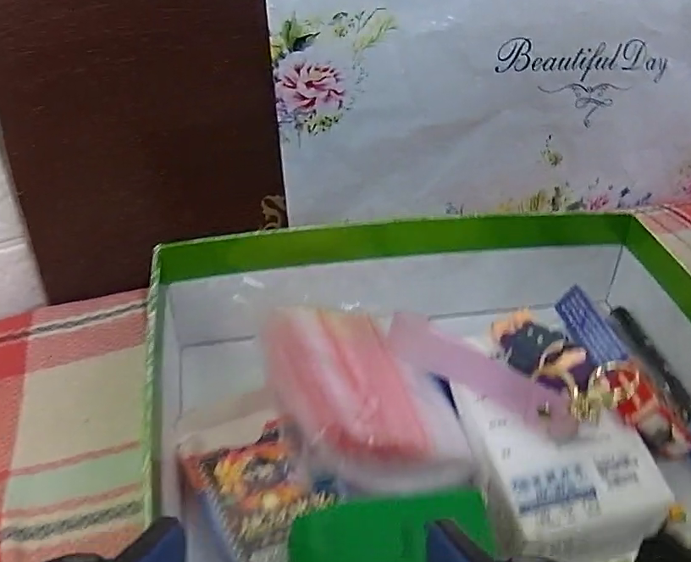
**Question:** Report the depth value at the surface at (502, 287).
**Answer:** 34.6 centimeters

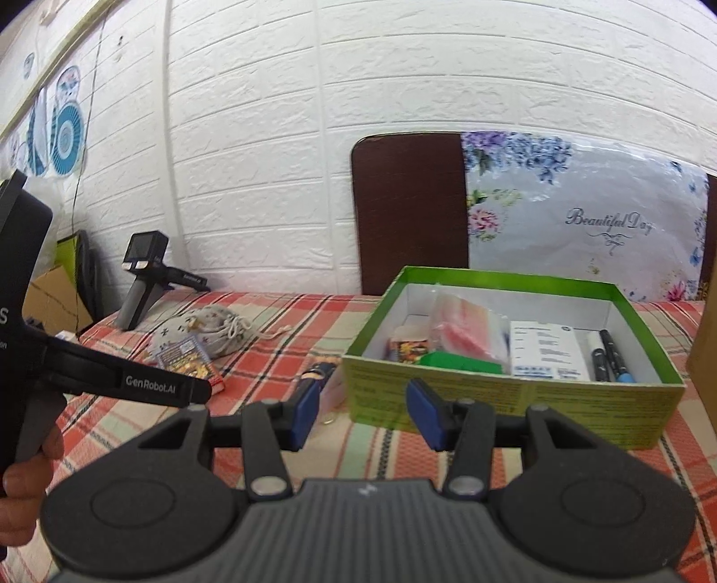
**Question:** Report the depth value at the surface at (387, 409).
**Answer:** 24.2 centimeters

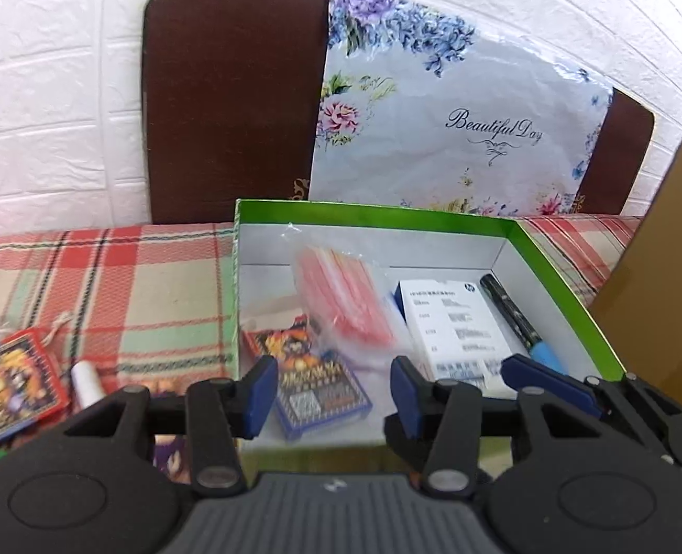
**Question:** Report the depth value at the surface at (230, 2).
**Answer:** 25.7 centimeters

